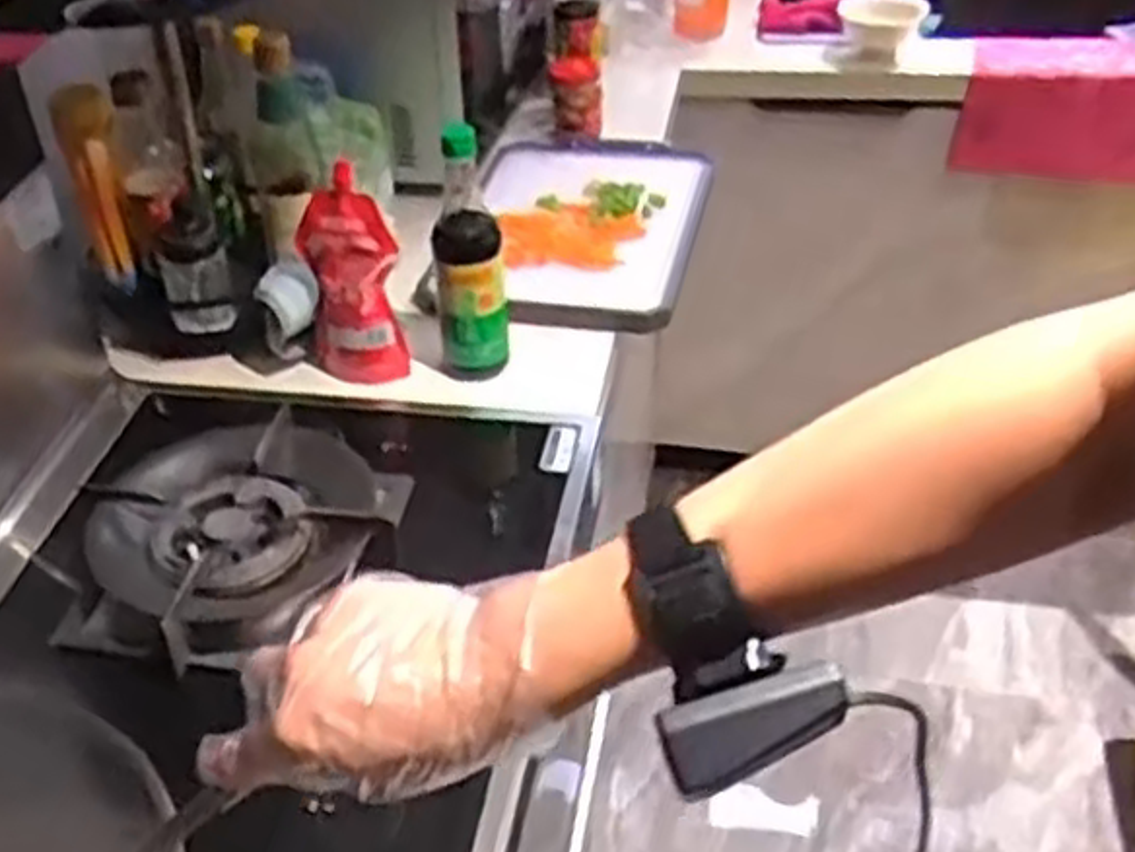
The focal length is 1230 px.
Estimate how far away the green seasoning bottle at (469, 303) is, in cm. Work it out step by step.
Opposite edges: (464, 206), (480, 378)
True size ≈ 16.9 cm
Size in pixels = √((480 - 464)² + (378 - 206)²) = 173 px
Distance from the camera = focal length × true size / size in pixels = 1230 × 16.9 / 173 = 120.2 cm
